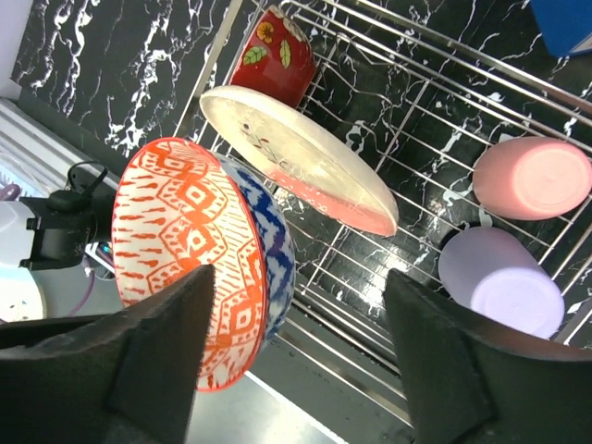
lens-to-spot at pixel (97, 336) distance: 7.8cm
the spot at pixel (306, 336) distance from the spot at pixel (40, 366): 44.3cm
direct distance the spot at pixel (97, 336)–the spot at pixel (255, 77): 28.7cm
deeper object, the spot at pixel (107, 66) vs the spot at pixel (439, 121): the spot at pixel (107, 66)
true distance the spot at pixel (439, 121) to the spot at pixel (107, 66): 46.1cm
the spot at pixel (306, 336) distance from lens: 47.5cm
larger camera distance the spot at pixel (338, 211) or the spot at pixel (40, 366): the spot at pixel (338, 211)
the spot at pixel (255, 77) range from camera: 31.9cm
